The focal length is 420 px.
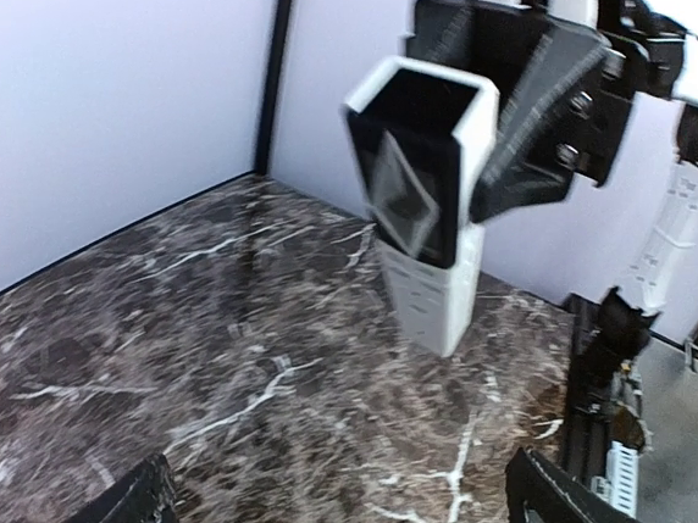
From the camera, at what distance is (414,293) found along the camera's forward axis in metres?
0.147

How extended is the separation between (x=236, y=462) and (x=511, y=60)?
0.381 m

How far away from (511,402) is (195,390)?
14.89 inches

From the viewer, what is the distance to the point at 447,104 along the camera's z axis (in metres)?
0.093

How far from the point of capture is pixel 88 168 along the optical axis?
1.759 feet

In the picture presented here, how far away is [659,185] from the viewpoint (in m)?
0.590

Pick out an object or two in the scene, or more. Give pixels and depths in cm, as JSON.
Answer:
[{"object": "remote control", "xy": [422, 195], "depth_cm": 10.6}, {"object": "dark marbled desk", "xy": [234, 378], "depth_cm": 43.8}, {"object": "black post", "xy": [272, 72], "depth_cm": 81.6}]

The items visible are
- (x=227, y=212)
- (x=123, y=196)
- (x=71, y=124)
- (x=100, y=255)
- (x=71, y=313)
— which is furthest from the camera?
(x=227, y=212)

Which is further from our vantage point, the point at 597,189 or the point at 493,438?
the point at 597,189

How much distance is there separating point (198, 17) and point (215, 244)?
0.389 m

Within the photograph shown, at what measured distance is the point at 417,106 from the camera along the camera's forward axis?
0.095 meters

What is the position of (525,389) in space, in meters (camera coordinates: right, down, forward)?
(0.235, 0.170, 0.506)

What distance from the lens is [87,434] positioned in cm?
33.0

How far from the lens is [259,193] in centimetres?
81.0

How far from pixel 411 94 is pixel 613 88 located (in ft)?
0.321

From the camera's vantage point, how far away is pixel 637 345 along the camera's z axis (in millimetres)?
457

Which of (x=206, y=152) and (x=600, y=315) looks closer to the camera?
(x=600, y=315)

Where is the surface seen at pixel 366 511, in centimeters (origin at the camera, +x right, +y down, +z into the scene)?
(1.8, 23.0, 33.9)
